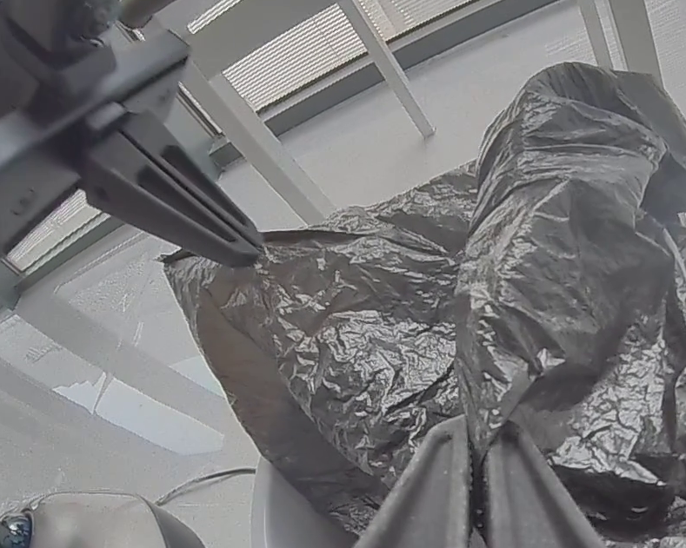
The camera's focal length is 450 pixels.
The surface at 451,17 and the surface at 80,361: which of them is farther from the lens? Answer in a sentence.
Between the surface at 451,17 and the surface at 80,361, the one lying at greater depth is the surface at 80,361.
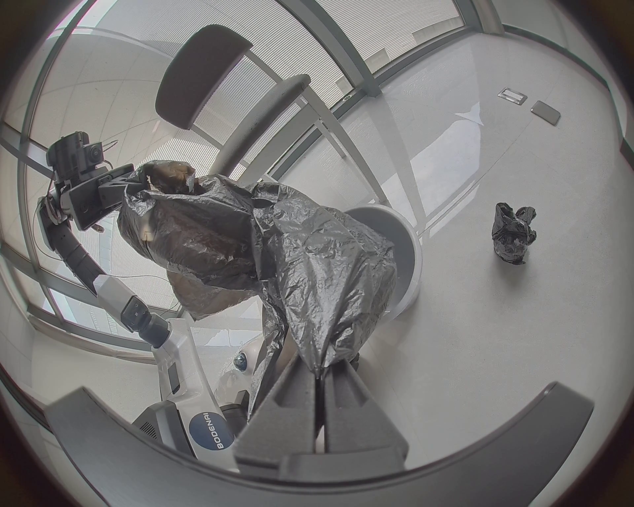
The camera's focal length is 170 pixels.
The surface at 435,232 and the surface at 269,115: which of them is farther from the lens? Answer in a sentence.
Between the surface at 435,232 and the surface at 269,115, the one lying at greater depth is the surface at 435,232.
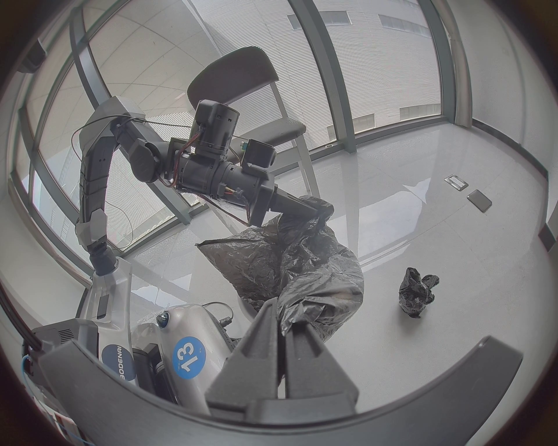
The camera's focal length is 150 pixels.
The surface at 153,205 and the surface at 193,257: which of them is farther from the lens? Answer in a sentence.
Between the surface at 153,205 and the surface at 193,257, the one lying at greater depth is the surface at 153,205.
